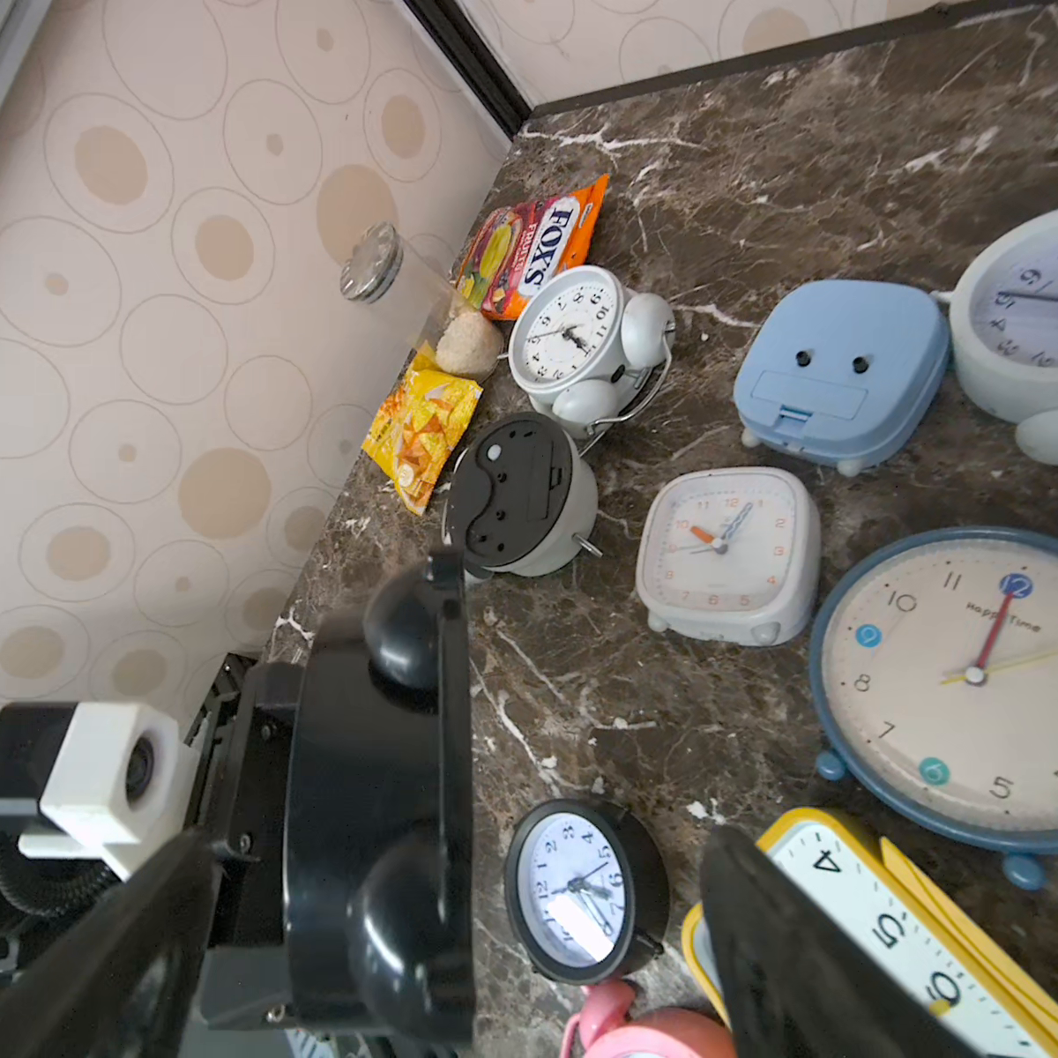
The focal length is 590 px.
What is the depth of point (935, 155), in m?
0.364
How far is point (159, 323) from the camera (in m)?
0.599
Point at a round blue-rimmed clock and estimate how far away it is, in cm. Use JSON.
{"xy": [1006, 677], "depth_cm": 24.6}
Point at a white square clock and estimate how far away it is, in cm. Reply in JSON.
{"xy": [730, 548], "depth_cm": 33.7}
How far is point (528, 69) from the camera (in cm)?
67.0
